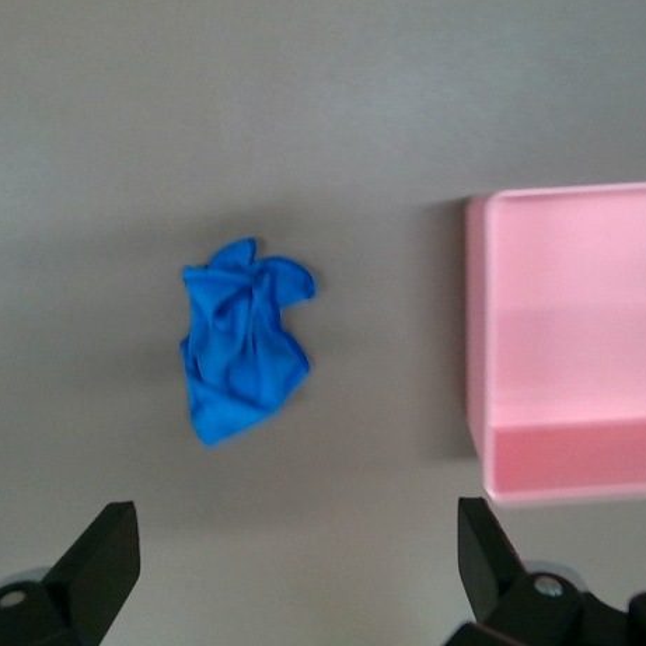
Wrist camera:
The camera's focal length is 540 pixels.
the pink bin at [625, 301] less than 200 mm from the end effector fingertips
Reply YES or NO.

NO

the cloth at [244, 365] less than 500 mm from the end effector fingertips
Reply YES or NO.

YES

